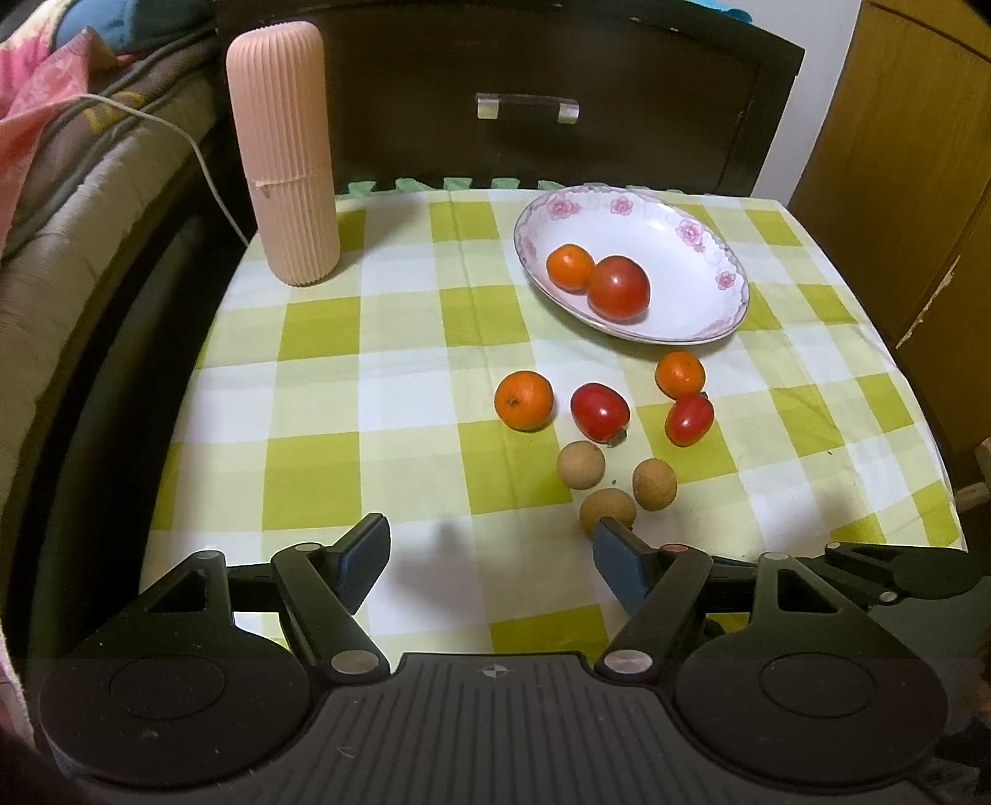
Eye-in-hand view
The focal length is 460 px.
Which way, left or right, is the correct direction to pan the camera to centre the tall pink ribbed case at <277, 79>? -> left
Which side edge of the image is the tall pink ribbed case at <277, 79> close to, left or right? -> left
